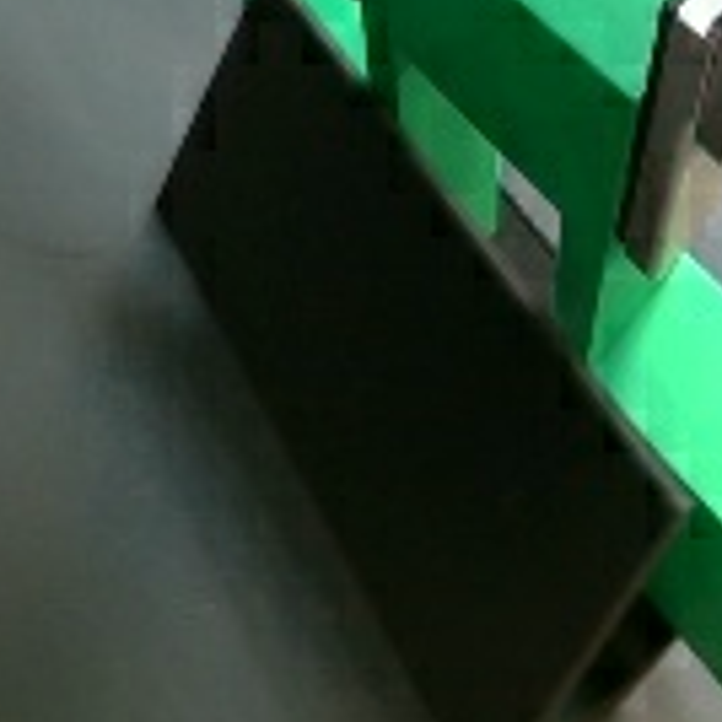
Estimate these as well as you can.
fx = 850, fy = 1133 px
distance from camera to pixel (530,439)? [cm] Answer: It's roughly 13.4 centimetres from the lens.
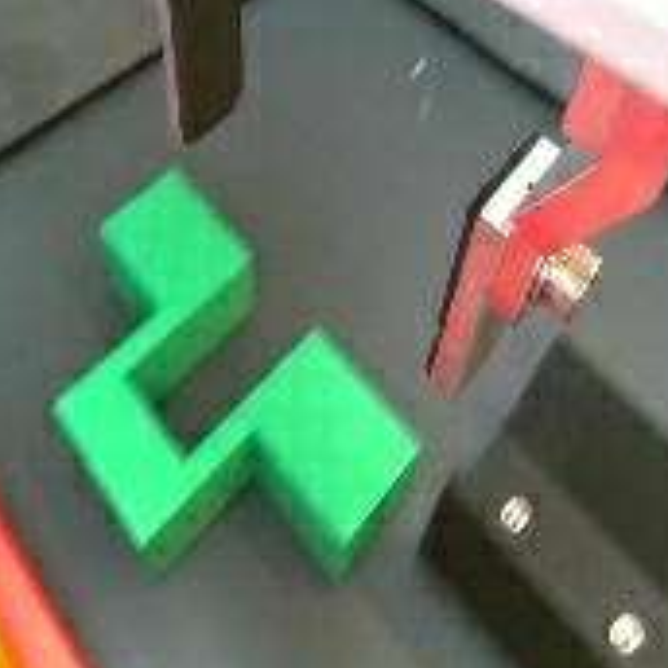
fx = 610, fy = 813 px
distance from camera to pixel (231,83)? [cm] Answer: It's roughly 17.8 centimetres from the lens.
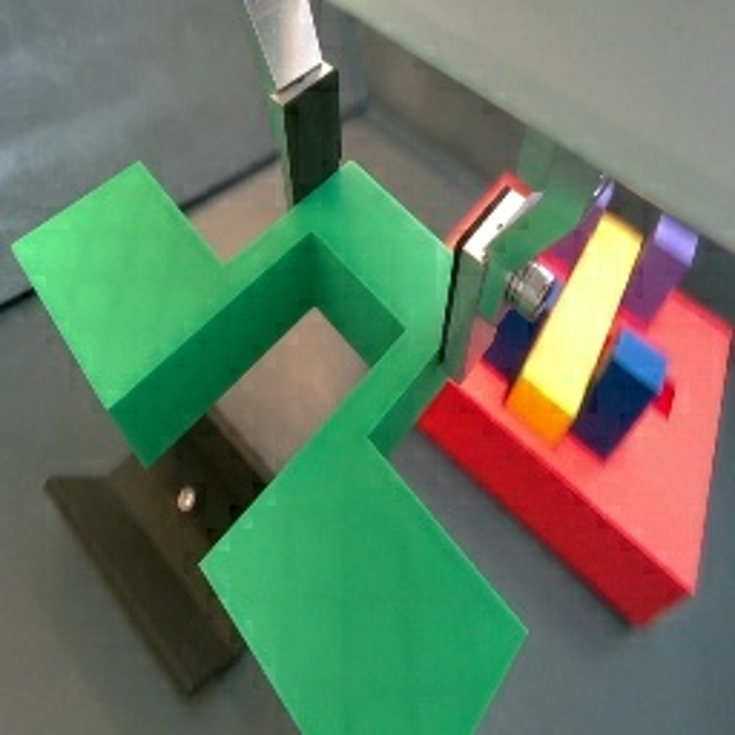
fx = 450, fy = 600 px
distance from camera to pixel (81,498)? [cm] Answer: It's roughly 24.8 centimetres from the lens.
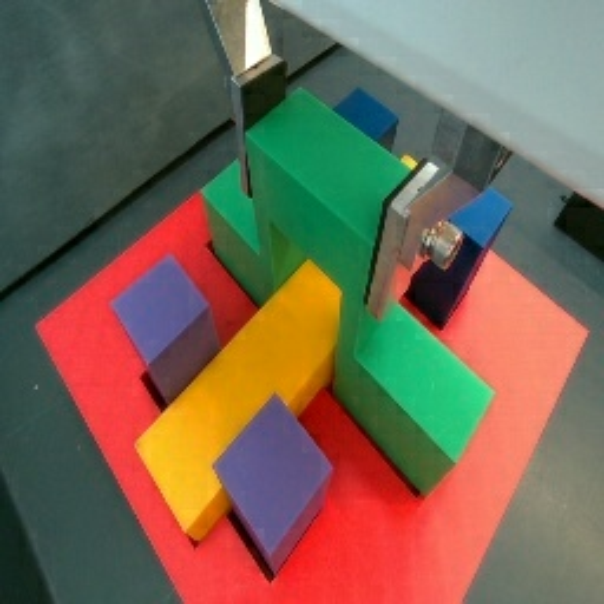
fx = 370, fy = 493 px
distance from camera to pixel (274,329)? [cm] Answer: It's roughly 18.0 centimetres from the lens.
